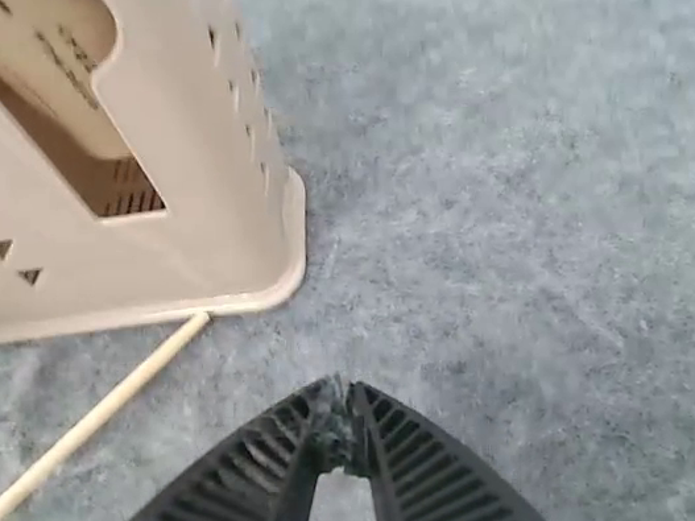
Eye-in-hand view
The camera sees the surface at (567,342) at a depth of 0.189 m.
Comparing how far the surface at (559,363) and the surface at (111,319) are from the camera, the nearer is the surface at (559,363).
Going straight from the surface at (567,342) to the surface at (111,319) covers 0.162 m.
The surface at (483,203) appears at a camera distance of 0.223 m.
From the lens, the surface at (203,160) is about 0.167 m away.
